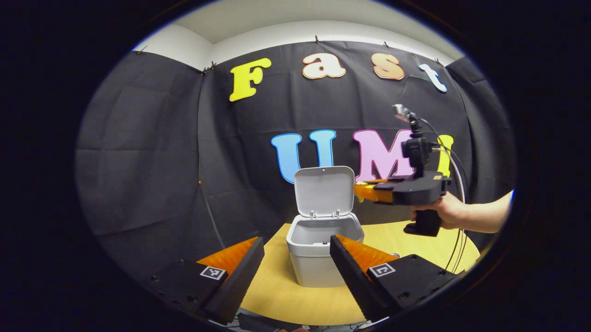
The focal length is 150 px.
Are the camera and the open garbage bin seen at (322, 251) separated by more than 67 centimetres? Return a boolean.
False
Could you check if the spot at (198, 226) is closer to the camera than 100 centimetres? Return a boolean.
True
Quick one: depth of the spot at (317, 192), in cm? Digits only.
48.7
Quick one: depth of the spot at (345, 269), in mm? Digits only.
85
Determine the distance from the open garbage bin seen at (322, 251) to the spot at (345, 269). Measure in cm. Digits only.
28.2
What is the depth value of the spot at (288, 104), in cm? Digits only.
71.1
